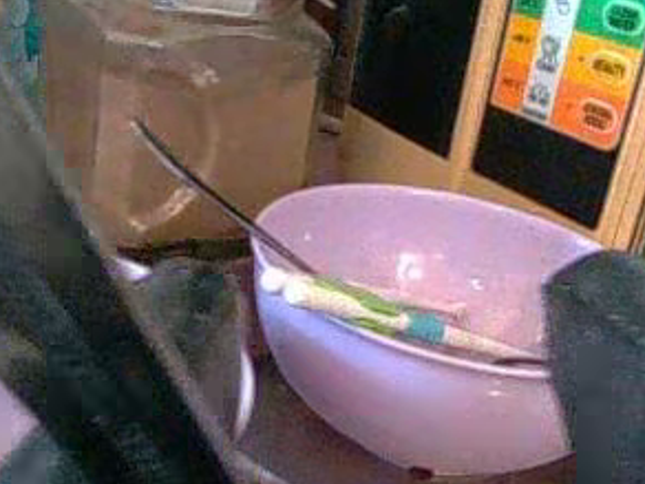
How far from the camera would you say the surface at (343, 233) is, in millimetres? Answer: Somewhere near 347 millimetres.
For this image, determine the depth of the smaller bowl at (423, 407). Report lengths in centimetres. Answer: Close to 25.1 centimetres.
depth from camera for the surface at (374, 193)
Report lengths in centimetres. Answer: Its depth is about 35.7 centimetres.
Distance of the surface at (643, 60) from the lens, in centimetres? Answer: The surface at (643, 60) sits about 32.4 centimetres away.
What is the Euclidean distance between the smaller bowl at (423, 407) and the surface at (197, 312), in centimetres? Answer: I get 16.9 centimetres.
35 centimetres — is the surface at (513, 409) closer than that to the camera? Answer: Yes
